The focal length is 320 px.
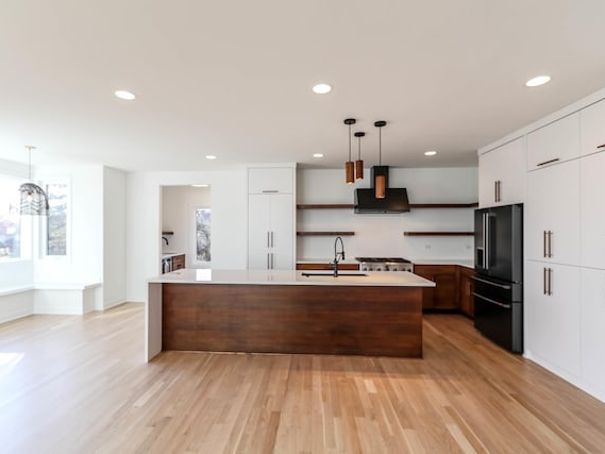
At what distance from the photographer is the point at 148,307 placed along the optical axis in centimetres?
341

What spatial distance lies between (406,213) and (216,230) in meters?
3.56

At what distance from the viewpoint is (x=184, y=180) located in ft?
20.1

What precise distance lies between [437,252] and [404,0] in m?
5.04

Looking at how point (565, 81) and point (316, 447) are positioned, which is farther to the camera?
point (565, 81)

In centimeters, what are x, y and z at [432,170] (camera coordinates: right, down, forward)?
(236, -103, 591)

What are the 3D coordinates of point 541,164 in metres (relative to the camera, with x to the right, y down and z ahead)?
(2.43, -0.64, 3.31)

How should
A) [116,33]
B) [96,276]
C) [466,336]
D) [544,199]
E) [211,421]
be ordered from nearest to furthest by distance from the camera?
1. [116,33]
2. [211,421]
3. [544,199]
4. [466,336]
5. [96,276]

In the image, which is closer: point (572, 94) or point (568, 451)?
point (568, 451)

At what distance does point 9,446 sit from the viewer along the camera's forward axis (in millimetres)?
2004

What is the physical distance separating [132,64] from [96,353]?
10.1 feet

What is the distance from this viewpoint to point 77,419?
2.29 metres

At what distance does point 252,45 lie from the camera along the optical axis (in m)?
1.92

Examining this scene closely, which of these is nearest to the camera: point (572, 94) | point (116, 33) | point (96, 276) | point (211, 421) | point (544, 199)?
point (116, 33)

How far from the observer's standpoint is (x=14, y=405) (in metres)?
2.46

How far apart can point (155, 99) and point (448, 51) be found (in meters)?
2.26

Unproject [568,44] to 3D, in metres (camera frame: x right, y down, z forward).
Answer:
(1.59, -1.09, 1.95)

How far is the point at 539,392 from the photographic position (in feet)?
9.05

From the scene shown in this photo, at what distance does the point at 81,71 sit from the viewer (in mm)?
2206

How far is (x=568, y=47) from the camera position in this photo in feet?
6.52

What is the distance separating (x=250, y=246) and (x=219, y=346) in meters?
2.08

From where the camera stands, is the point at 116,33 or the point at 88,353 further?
the point at 88,353

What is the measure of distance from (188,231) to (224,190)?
2.71 meters
